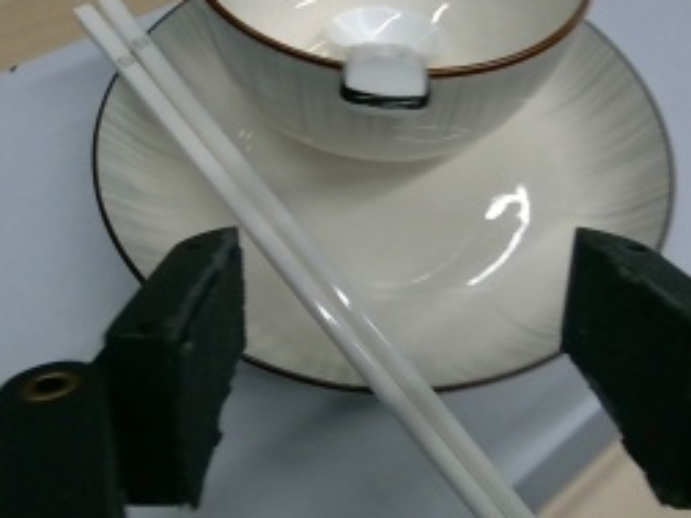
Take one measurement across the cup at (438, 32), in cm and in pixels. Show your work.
True size ≈ 9.2 cm
Endpoints: (212, 32), (571, 32)
Size in pixels = 571 − 212 = 359 px
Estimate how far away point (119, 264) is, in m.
0.196
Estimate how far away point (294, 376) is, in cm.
14.4
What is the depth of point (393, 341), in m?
0.173
